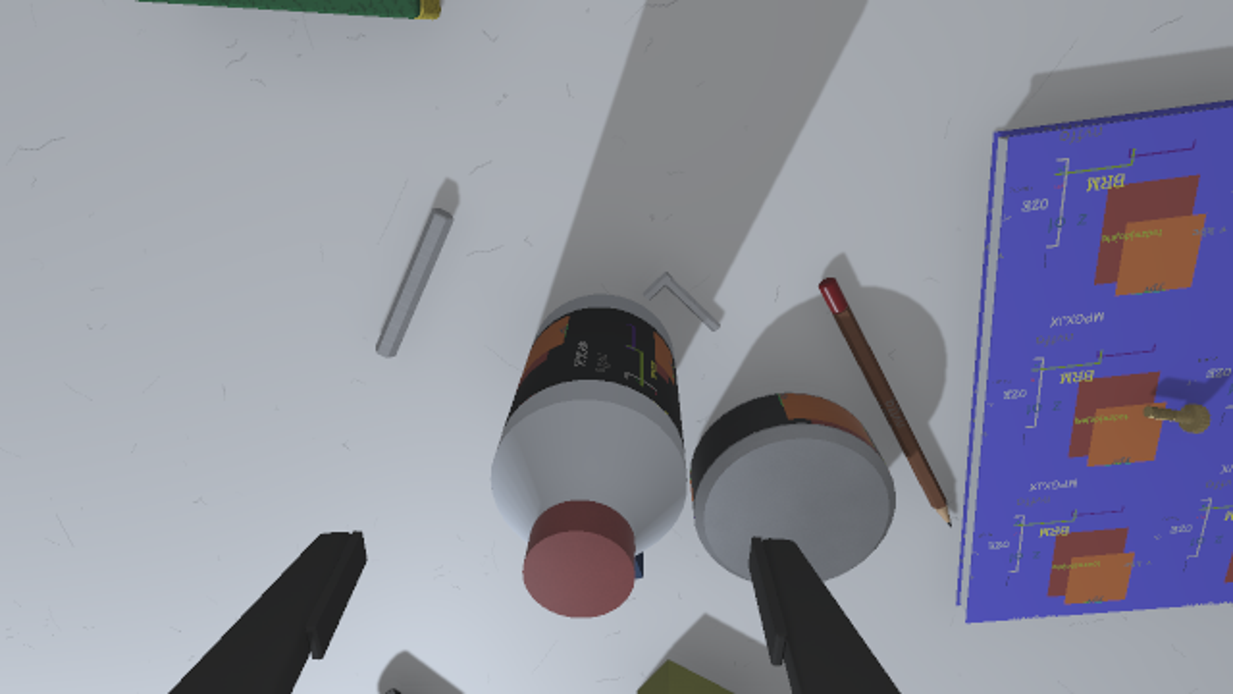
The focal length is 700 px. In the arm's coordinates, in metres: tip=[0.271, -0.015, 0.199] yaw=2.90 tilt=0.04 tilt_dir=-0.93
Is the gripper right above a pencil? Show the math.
Pencil: at (883, 394)
Where the gripper would land: (601, 275)
Gap right in the image ≈ 0.122 m
Gap up in the image ≈ -0.047 m
Image right, in the arm's axes = (cos(yaw), sin(yaw)) = (cos(2.90), sin(2.90)) = (-0.971, 0.239)
Image up, in the arm's axes = (-sin(yaw), cos(yaw)) = (-0.239, -0.971)
Move = gap right × image right + gap up × image up = 0.122 × (-0.971, 0.239) + (-0.047) × (-0.239, -0.971) = (-0.107, 0.075) m
New position = tip + move = (0.271, -0.015) + (-0.107, 0.075) = (0.164, 0.060) m
Distance to move = √((-0.107)² + 0.075²) = 0.131 m
Lined up (within 0.02 m)? 0.131 ≥ 0.02, so no
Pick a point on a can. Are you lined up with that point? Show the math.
Can: at (790, 484)
Where the gripper would land: (601, 275)
Gap right in the image ≈ 0.081 m
Gap up in the image ≈ -0.076 m
Image right, in the arm's axes = (cos(yaw), sin(yaw)) = (cos(2.90), sin(2.90)) = (-0.971, 0.239)
Image up, in the arm's axes = (-sin(yaw), cos(yaw)) = (-0.239, -0.971)
Move = gap right × image right + gap up × image up = 0.081 × (-0.971, 0.239) + (-0.076) × (-0.239, -0.971) = (-0.060, 0.093) m
New position = tip + move = (0.271, -0.015) + (-0.060, 0.093) = (0.211, 0.078) m
Distance to move = √((-0.060)² + 0.093²) = 0.111 m
Lined up (within 0.02 m)? 0.111 ≥ 0.02, so no
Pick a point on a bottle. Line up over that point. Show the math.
Bottle: at (592, 453)
Where the gripper would land: (601, 275)
Gap right in the image ≈ 0.003 m
Gap up in the image ≈ -0.018 m
Image right, in the arm's axes = (cos(yaw), sin(yaw)) = (cos(2.90), sin(2.90)) = (-0.971, 0.239)
Image up, in the arm's axes = (-sin(yaw), cos(yaw)) = (-0.239, -0.971)
Move = gap right × image right + gap up × image up = 0.003 × (-0.971, 0.239) + (-0.018) × (-0.239, -0.971) = (0.001, 0.018) m
New position = tip + move = (0.271, -0.015) + (0.001, 0.018) = (0.272, 0.003) m
Distance to move = √(0.001² + 0.018²) = 0.018 m
Already lined up (within 0.02 m)? 0.018 < 0.02, so yes
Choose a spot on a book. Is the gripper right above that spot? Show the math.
Book: at (1087, 361)
Where the gripper would land: (601, 275)
Gap right in the image ≈ 0.199 m
Gap up in the image ≈ -0.026 m
Image right, in the arm's axes = (cos(yaw), sin(yaw)) = (cos(2.90), sin(2.90)) = (-0.971, 0.239)
Image up, in the arm's axes = (-sin(yaw), cos(yaw)) = (-0.239, -0.971)
Move = gap right × image right + gap up × image up = 0.199 × (-0.971, 0.239) + (-0.026) × (-0.239, -0.971) = (-0.187, 0.073) m
New position = tip + move = (0.271, -0.015) + (-0.187, 0.073) = (0.084, 0.058) m
Distance to move = √((-0.187)² + 0.073²) = 0.201 m
Lined up (within 0.02 m)? 0.201 ≥ 0.02, so no
